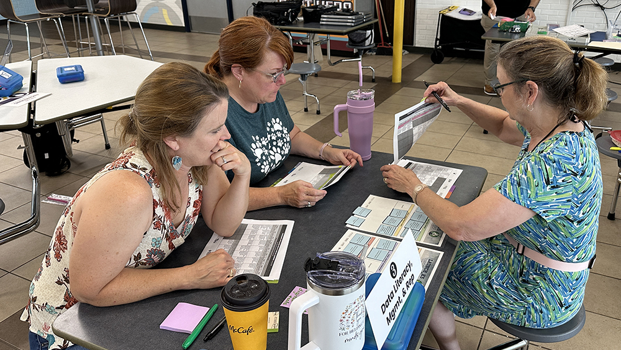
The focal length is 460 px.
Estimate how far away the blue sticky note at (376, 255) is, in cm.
131.1
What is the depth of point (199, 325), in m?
1.06
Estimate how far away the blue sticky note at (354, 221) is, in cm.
148.5
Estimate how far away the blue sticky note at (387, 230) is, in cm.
143.3
